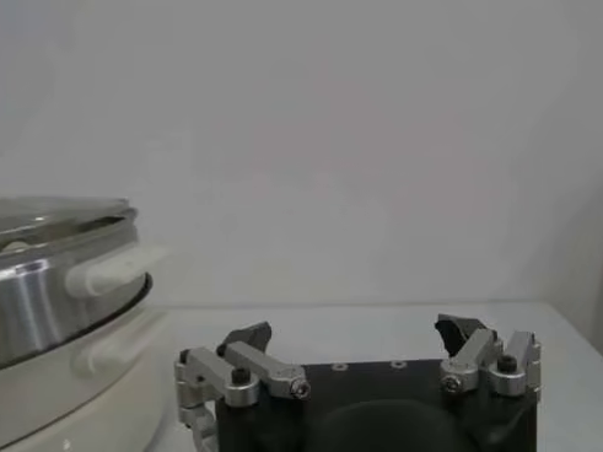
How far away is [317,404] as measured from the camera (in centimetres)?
13.9

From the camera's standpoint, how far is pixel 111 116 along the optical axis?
2.084 ft

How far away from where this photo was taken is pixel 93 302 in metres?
0.323

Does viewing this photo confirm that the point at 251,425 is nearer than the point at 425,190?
Yes

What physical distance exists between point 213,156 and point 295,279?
233mm

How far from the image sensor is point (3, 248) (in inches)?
11.20

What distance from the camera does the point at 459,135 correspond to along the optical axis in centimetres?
57.7

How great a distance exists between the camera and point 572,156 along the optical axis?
0.562 m

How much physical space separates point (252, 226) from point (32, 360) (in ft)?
1.288

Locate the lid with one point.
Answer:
[23,224]

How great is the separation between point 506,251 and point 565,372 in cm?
21.9

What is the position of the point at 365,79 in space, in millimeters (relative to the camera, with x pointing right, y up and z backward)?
(91, 208, -573)

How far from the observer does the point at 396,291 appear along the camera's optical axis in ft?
2.154

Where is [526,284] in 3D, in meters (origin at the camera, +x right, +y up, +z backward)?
(0.361, -0.094, -0.623)

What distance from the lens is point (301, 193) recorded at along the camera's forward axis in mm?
632

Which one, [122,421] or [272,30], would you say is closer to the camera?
[122,421]

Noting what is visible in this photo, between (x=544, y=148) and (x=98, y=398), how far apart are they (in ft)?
2.025

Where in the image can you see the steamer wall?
[23, 313]

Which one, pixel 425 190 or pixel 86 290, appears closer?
pixel 86 290
